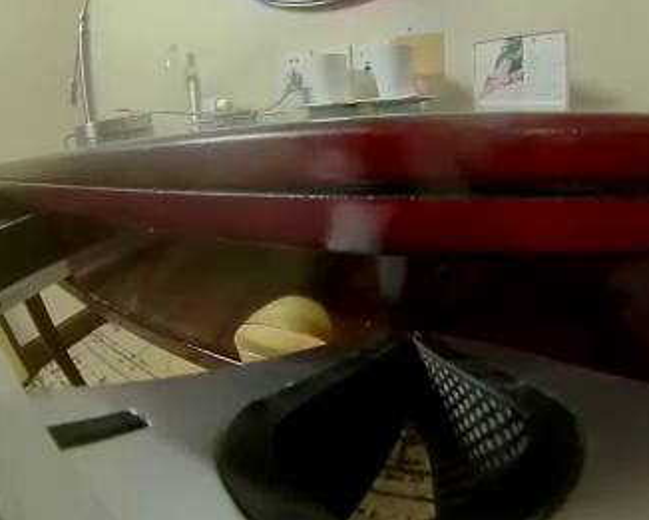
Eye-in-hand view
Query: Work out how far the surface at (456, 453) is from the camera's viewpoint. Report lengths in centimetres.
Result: About 9 cm.
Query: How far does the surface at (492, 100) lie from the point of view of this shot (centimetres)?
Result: About 40 cm.
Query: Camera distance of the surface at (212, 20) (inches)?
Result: About 26 in.
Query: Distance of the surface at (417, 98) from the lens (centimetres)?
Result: About 40 cm.
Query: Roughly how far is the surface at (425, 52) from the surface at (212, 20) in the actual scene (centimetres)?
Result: About 60 cm.
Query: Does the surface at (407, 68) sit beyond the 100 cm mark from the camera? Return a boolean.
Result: False
